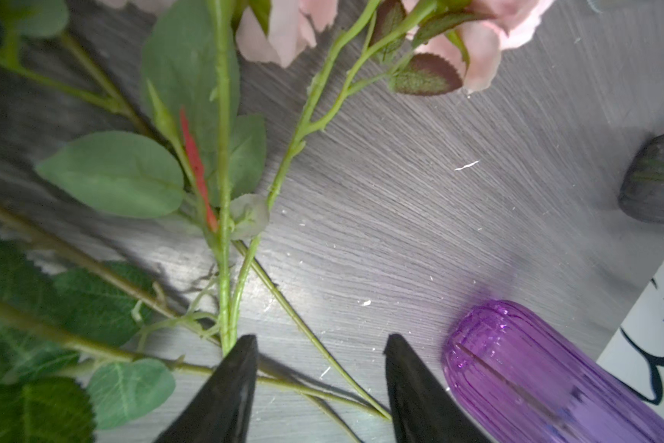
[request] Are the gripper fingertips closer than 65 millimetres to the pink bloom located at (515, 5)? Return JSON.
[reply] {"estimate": false}
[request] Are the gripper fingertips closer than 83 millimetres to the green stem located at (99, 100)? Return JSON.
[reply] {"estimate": false}
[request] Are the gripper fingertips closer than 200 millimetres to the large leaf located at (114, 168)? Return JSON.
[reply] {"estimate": true}
